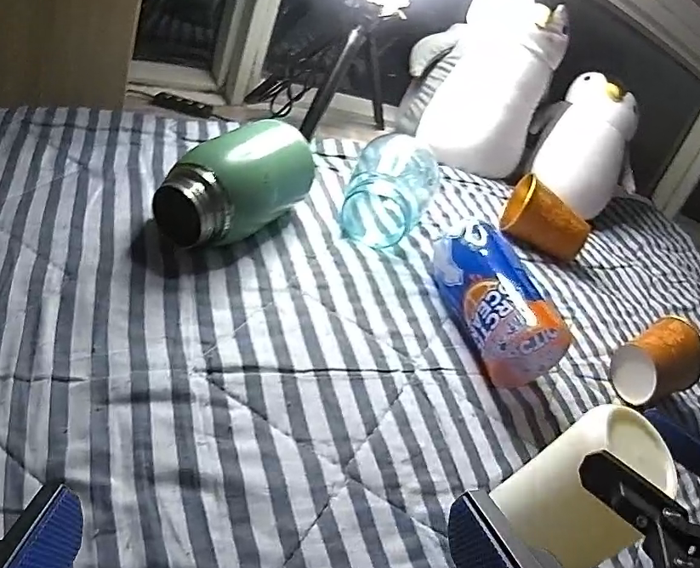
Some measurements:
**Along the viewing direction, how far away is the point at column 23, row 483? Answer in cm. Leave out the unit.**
18.9

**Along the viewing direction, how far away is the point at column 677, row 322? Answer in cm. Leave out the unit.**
42.0

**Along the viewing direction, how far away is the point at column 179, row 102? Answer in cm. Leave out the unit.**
54.9

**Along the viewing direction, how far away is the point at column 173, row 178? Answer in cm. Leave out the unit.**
32.6

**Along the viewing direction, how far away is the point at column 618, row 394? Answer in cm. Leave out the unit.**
41.6

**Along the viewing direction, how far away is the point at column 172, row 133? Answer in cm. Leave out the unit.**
46.7

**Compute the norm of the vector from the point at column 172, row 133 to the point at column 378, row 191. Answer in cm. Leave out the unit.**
20.9

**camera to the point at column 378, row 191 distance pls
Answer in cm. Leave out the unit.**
41.1

